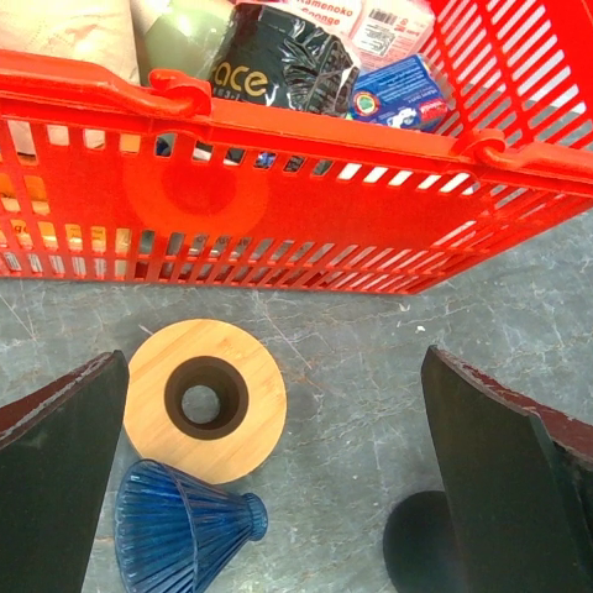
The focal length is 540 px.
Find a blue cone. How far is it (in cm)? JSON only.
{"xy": [187, 524], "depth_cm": 30.1}
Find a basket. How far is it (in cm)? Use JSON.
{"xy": [355, 206], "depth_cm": 31.6}
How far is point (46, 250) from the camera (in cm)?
34.2
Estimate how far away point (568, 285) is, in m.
0.594
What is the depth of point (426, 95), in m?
0.456
